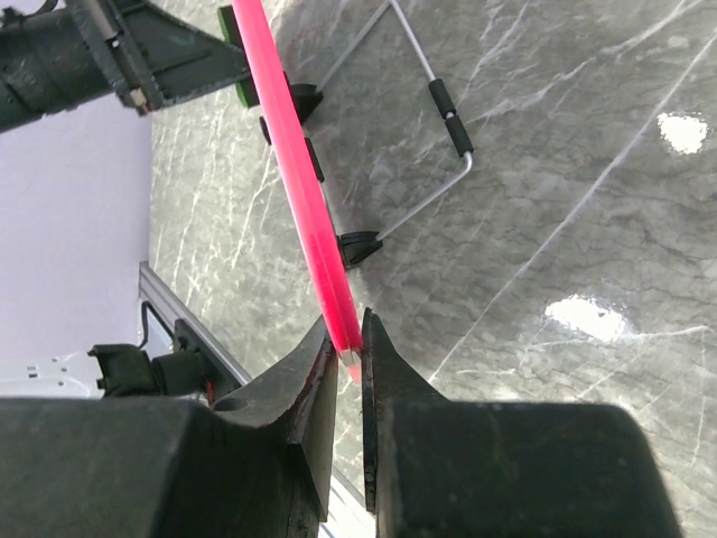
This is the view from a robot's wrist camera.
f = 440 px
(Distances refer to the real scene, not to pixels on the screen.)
need distance pixel 445,211 to pixel 220,313
A rough figure will do.
39 cm

Compute the depth difference, pixel 359,252 minus pixel 121,81. A rough figure will do.
8 cm

i need the depth for pixel 85,493
A rough figure will do.
3 cm

quick q: pixel 655,446 under 14 cm from the cam? True or false?
false

